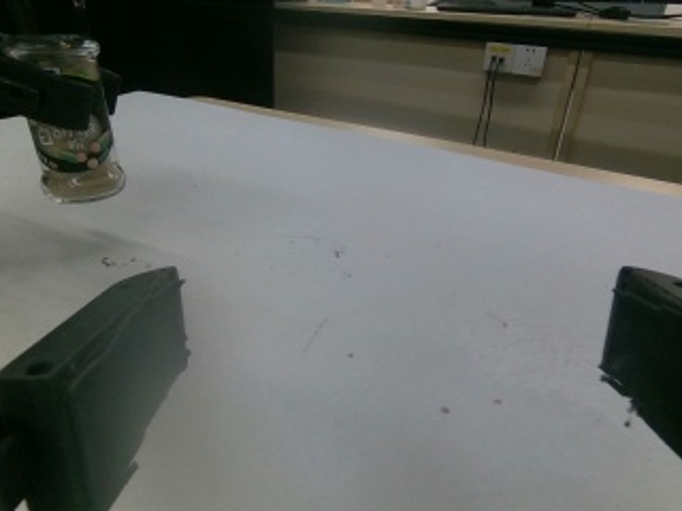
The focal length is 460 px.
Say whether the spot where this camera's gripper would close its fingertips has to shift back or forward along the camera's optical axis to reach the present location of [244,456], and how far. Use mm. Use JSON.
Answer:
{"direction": "forward", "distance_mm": 46}

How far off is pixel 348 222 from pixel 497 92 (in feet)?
4.20

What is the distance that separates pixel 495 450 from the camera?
16.0 cm

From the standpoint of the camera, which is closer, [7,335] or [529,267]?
[7,335]

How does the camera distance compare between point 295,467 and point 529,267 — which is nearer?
point 295,467

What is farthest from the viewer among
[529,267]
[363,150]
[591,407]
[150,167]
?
[363,150]

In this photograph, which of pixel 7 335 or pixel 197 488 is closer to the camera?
pixel 197 488

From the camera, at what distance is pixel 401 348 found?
205 millimetres

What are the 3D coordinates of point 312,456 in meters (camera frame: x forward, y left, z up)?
(0.158, 0.010, -0.069)

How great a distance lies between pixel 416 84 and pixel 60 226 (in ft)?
4.50

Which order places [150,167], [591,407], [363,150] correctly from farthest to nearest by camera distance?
1. [363,150]
2. [150,167]
3. [591,407]

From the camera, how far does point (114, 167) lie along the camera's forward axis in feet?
0.83

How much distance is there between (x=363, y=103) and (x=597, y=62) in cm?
72.1

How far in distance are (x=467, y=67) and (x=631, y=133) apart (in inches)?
20.01

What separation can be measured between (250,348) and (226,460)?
0.06 meters

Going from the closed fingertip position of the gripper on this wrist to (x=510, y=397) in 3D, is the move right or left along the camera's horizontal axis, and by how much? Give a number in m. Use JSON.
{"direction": "right", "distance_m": 0.055}

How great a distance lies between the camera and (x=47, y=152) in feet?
0.77

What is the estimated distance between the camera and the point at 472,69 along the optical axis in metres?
1.40

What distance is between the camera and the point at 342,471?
0.15 metres

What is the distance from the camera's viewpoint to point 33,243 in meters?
0.28

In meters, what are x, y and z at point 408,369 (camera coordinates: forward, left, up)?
(0.194, -0.028, -0.048)

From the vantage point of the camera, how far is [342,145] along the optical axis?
0.45 m

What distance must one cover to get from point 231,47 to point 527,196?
1110 mm

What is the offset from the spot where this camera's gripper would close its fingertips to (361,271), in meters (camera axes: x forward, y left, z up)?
(0.146, 0.000, -0.002)

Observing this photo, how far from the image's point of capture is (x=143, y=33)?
39.58 inches

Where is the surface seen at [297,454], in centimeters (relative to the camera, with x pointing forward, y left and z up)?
(15.9, 1.5, -6.8)

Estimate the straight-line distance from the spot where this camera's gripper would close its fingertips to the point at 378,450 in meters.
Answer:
0.08
